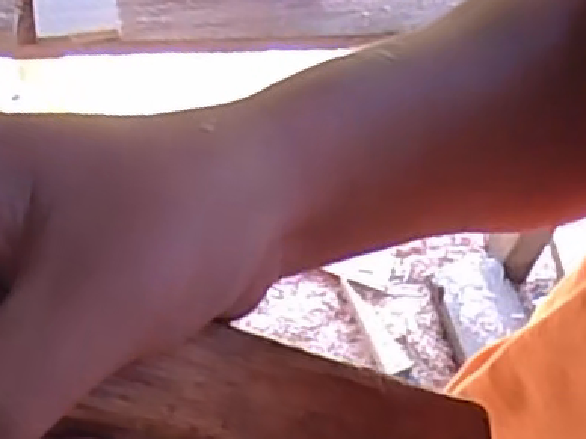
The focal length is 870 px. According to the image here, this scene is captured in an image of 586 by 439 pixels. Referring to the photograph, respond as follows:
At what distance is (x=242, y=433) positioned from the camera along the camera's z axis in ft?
0.735

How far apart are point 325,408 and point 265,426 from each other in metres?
0.026

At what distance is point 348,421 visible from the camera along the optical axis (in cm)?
25.6

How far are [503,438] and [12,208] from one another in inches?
8.85

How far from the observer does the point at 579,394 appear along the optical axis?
294mm

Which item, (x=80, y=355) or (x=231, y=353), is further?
(x=231, y=353)

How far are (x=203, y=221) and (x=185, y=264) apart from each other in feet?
0.037

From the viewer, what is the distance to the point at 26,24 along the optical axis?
95.2cm

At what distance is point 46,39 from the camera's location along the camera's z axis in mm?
958

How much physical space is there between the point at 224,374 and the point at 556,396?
0.445 ft

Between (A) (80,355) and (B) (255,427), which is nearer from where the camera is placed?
(A) (80,355)

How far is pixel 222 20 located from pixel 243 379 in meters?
0.811

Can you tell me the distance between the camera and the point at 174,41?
99.3cm

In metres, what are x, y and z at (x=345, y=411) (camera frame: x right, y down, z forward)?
(0.015, 0.056, 0.258)

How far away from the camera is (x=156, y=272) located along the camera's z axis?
0.184m

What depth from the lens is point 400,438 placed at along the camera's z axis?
0.273 metres

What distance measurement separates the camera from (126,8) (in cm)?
98.1

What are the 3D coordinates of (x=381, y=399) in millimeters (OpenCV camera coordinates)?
(27, 55, 273)

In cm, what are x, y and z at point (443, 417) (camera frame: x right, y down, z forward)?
(4.9, 6.5, 29.4)
